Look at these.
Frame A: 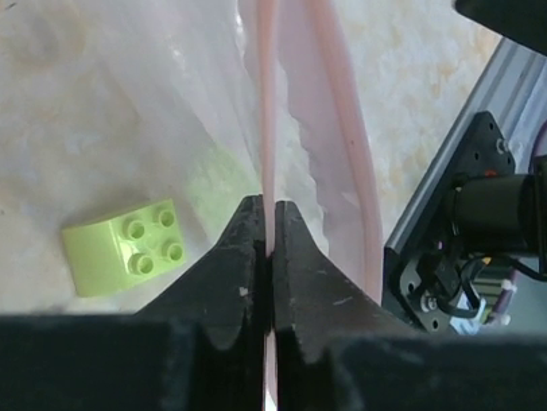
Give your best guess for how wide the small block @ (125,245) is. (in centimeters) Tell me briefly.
Measured across, the small block @ (125,245) comes to 3.2 cm.

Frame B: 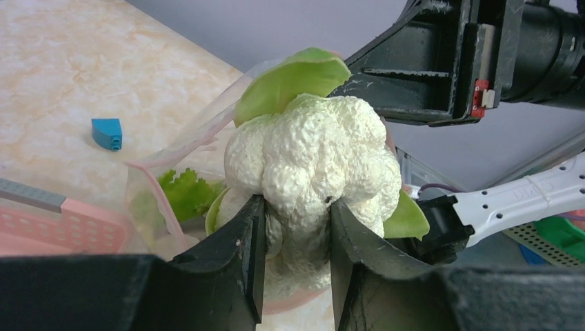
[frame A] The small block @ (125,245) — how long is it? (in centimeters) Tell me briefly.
The longest side of the small block @ (125,245) is approximately 5.1 cm.

